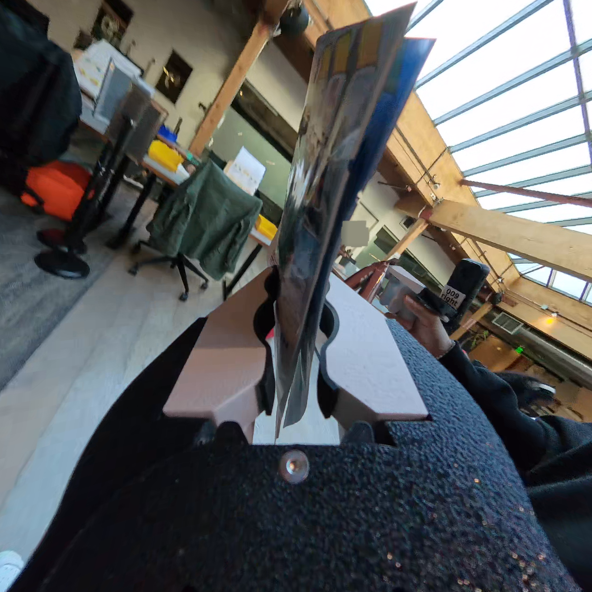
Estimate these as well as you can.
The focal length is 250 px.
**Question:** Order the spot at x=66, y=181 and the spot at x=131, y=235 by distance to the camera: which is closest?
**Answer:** The spot at x=66, y=181

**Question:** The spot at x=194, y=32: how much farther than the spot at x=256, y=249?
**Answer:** 227 centimetres

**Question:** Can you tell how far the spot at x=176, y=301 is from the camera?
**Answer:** 193 centimetres

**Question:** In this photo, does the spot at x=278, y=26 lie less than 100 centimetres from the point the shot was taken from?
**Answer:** No

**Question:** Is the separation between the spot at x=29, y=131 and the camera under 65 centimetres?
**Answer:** No

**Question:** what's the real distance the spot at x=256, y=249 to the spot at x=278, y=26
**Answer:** 358 centimetres

